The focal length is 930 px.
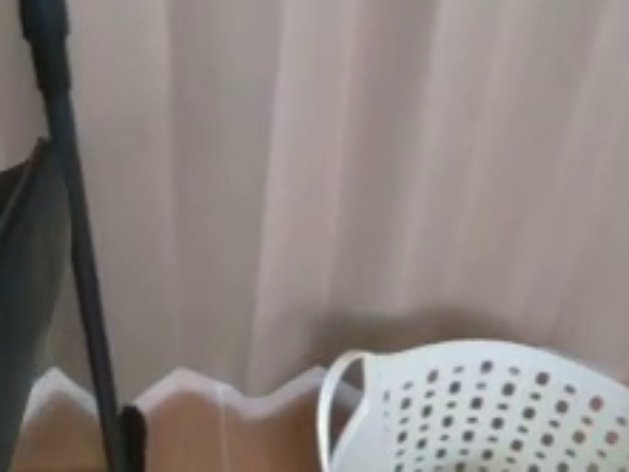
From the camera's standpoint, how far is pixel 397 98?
3.429ft

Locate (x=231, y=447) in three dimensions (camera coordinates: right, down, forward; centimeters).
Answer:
(-12.2, 31.3, 136.1)

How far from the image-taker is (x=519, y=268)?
4.264 ft

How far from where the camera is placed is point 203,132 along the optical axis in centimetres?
108.5

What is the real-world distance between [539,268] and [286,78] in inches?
20.62

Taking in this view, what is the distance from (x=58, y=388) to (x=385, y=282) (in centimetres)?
53.0

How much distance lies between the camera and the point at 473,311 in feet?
4.440

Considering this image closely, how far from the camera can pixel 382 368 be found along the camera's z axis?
3.476ft

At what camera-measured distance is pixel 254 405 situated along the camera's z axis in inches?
55.55

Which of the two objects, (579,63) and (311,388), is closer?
(579,63)

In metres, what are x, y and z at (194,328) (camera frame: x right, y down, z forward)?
(-0.176, 0.135, 1.352)

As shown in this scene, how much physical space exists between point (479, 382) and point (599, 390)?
0.145m

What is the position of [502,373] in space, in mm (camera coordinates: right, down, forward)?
(234, 173, 1148)

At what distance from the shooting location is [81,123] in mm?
986

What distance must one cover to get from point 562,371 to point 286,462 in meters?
0.447

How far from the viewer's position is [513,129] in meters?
1.105

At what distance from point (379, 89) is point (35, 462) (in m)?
0.736

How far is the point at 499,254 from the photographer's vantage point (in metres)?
1.271

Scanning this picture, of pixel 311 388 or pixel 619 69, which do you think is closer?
pixel 619 69

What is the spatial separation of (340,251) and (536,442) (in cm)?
36.1
